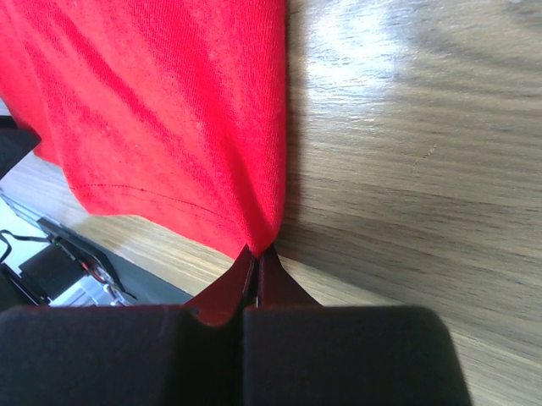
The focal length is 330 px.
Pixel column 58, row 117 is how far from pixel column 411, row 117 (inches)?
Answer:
7.2 in
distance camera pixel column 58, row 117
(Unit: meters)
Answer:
0.179 m
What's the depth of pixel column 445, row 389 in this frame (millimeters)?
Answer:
28 mm
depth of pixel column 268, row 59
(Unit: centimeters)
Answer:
8.7 cm
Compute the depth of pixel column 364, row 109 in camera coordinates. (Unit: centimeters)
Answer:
8.4 cm
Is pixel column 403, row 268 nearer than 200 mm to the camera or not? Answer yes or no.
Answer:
yes
